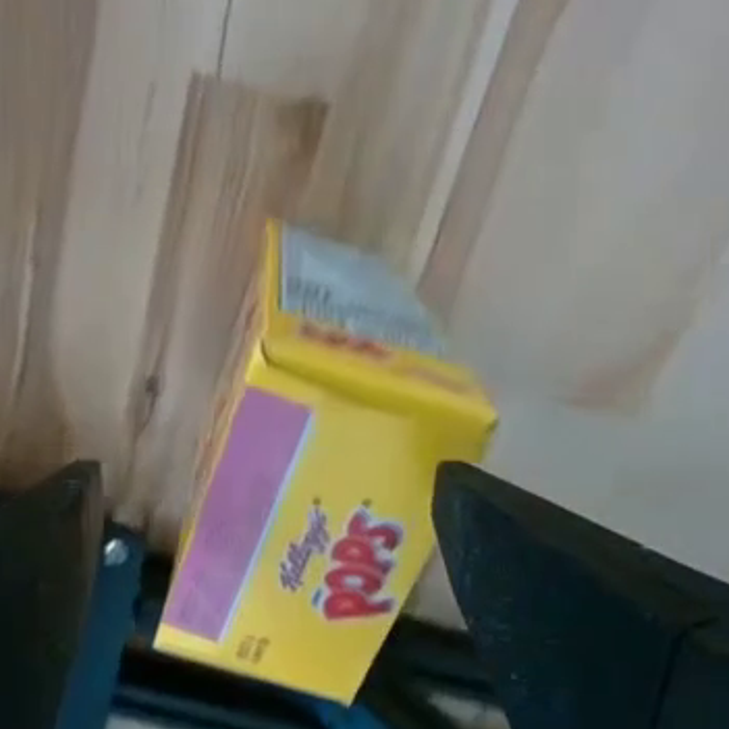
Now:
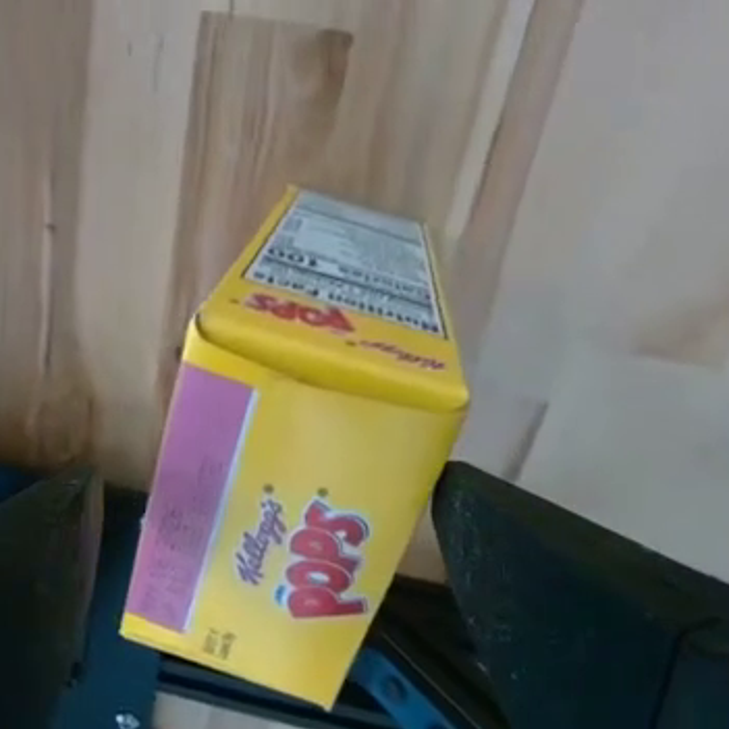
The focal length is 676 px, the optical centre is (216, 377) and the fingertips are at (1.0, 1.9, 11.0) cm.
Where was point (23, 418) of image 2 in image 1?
out of view
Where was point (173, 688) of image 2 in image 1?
[128, 712]
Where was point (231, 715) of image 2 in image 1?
out of view
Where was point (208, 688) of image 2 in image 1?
[160, 712]
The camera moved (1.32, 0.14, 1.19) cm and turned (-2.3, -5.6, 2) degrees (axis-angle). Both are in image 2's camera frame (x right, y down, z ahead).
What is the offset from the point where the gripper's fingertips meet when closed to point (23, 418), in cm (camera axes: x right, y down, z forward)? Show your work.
Match in image 1: out of view, so can't triangulate
Estimated depth ≈ 26.3 cm
Right of the camera = (x − centre x) × depth / focal length = (23 − 216) × 26.3 / 676 = -7.5 cm
Down from the camera = (y − centre y) × depth / focal length = (418 − 377) × 26.3 / 676 = 1.6 cm
From the fingertips = (right, down, depth) − fingertips = (-7.5, 1.6, 26.3) − (1.0, 1.9, 11.0) = (-8.5, -0.3, 15.3) cm
If I closed now, would that point be between the fingertips? no
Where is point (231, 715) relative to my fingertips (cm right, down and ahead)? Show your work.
Match in image 1: out of view, so can't triangulate
Estimated depth ≈ 29.4 cm
Right of the camera = (x − centre x) × depth / focal length = (231 − 216) × 29.4 / 676 = 0.7 cm
Down from the camera = (y − centre y) × depth / focal length = (715 − 377) × 29.4 / 676 = 14.7 cm
From the fingertips = (right, down, depth) − fingertips = (0.7, 14.7, 29.4) − (1.0, 1.9, 11.0) = (-0.3, 12.8, 18.4) cm
If I closed now, would that point be between the fingertips? no
